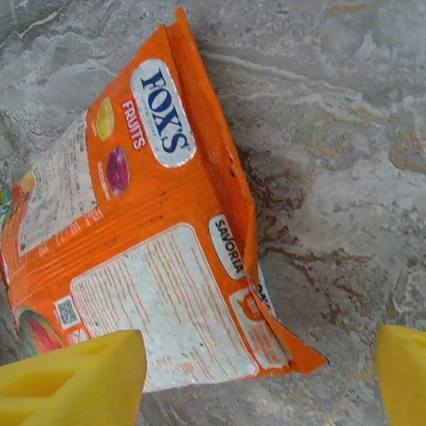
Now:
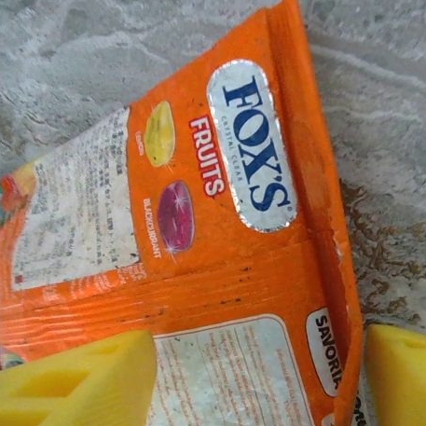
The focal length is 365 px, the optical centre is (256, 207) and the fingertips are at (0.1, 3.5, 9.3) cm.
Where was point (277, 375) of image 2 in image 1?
[193, 266]
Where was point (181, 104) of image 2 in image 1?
[116, 95]
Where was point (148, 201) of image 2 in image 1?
[100, 164]
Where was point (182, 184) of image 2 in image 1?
[120, 147]
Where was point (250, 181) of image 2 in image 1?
[161, 134]
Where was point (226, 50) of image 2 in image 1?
[142, 55]
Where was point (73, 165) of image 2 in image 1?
[55, 158]
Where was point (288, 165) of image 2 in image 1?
[186, 120]
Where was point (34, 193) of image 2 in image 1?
[34, 189]
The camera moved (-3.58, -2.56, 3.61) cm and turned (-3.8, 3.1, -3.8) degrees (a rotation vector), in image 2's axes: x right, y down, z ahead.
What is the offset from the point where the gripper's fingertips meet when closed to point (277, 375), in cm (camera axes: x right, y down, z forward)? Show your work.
Same point in image 1: (193, 266)
Lens distortion: small
With the camera's turn undone = (193, 266) rotated by (3.8, -3.1, 3.8) degrees = (170, 237)
Parallax in y = 237 - 375 = -138 px
Pixels from centre = 237 - 207 = 30 px
Depth = (focal length * move down - pixels from centre * move ahead) / parallax = (365 * (-2.56) - 30 * 3.61) / (-138) = (-934.4 - 108.3) / (-138) = -1042.7 / (-138) = 7.6 cm
Right of the camera = (x - centre x) * depth / focal length = (277 - 256) * 7.6 / 365 = 0.4 cm
Down from the camera = (y - centre y) * depth / focal length = (375 - 207) * 7.6 / 365 = 3.5 cm
From the fingertips = (right, down, depth) - fingertips = (0.4, 3.5, 7.6) - (0.1, 3.5, 9.3) = (0.3, 0.0, -1.7) cm
Between the fingers? yes
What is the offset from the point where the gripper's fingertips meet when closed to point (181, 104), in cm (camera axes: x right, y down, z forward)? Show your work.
Same point in image 1: (116, 95)
Lens distortion: small
With the camera's turn undone = (116, 95) rotated by (3.8, -3.1, 3.8) degrees = (98, 55)
Parallax in x = 98 - 181 = -83 px
Pixels from centre = 98 - 256 = -158 px
Depth = (focal length * move right - pixels from centre * move ahead) / parallax = (365 * (-3.58) - (-158) * 3.61) / (-83) = (-1306.7 - (-570.38)) / (-83) = -736.32 / (-83) = 8.9 cm
Right of the camera = (x - centre x) * depth / focal length = (181 - 256) * 8.9 / 365 = -1.8 cm
Down from the camera = (y - centre y) * depth / focal length = (104 - 207) * 8.9 / 365 = -2.5 cm
From the fingertips = (right, down, depth) - fingertips = (-1.8, -2.5, 8.9) - (0.1, 3.5, 9.3) = (-1.9, -6.0, -0.4) cm
Between the fingers? no
